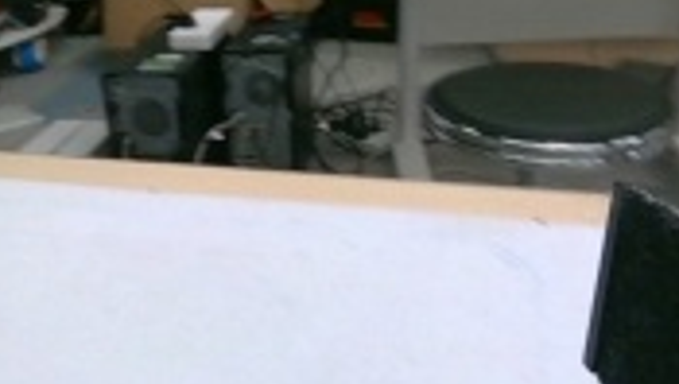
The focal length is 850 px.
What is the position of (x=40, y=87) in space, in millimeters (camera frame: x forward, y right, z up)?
(2687, -991, 352)

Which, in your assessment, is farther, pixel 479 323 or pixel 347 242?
pixel 347 242

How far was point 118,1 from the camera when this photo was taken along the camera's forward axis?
105.64 inches

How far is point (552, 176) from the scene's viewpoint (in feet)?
3.863

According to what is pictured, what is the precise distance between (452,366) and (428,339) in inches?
0.69

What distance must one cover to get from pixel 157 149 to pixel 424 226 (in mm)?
1327

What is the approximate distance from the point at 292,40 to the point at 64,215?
1.452m

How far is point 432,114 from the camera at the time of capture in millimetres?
1230

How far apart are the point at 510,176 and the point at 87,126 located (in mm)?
1154

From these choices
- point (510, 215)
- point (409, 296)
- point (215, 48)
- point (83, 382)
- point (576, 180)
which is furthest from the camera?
point (215, 48)

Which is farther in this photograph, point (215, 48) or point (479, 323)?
point (215, 48)

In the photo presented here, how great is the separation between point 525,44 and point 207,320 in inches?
84.18

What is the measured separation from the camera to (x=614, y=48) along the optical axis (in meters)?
2.488

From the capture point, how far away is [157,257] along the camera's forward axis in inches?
15.71

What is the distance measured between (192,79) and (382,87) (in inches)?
39.80

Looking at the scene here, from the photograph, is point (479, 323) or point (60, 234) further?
point (60, 234)

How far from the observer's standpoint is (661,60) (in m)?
2.511

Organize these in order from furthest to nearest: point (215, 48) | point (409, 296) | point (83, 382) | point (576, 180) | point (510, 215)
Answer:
1. point (215, 48)
2. point (576, 180)
3. point (510, 215)
4. point (409, 296)
5. point (83, 382)

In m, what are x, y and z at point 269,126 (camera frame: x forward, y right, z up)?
(1.836, -0.156, 0.143)

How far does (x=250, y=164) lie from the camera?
6.151 feet

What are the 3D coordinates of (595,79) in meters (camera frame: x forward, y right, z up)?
(1.309, 0.356, 0.161)

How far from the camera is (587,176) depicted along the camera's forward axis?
4.077 ft

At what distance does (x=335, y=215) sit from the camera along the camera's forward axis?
0.435m
